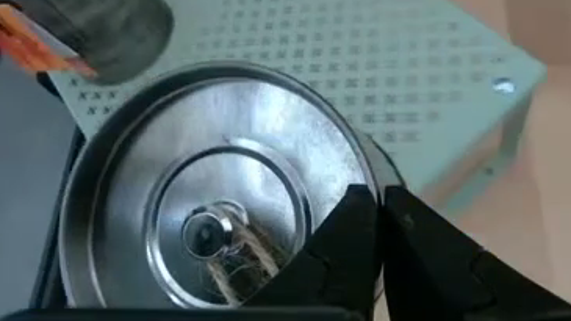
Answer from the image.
The front-to-back separation from the point at x=80, y=271 back to the point at x=498, y=58 is 11.9 centimetres.
Between the point at x=166, y=83 and the point at x=438, y=8, the more distant from the lens is the point at x=438, y=8.
The camera sees the point at x=346, y=22 at a depth of 29.9 centimetres.
The point at x=423, y=7 sits 28.5 centimetres from the camera.
